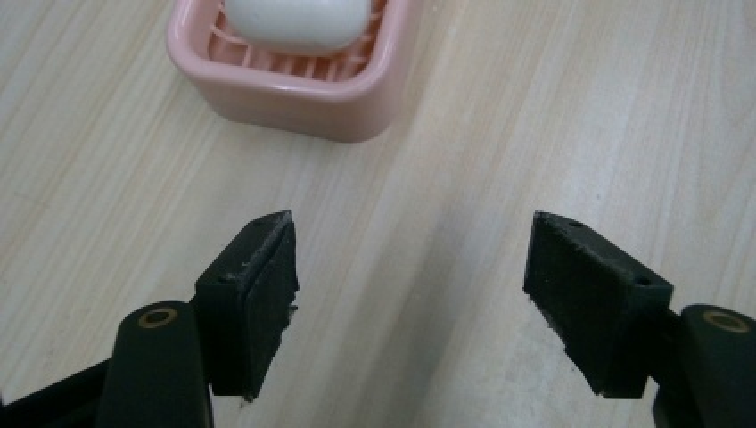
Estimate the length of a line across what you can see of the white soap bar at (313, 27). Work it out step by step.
True size ≈ 4.6 cm
Edge pixels: (232, 27), (364, 27)
Size in pixels = 364 - 232 = 132 px
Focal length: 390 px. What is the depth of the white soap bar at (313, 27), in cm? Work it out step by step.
Depth = focal length × true size / size in pixels = 390 × 4.6 / 132 = 13.6 cm
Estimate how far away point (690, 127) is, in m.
0.152
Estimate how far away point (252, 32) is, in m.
0.132
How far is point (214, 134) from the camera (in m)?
0.164
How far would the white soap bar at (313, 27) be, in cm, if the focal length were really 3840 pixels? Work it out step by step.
Depth = focal length × true size / size in pixels = 3840 × 4.6 / 132 = 133.8 cm
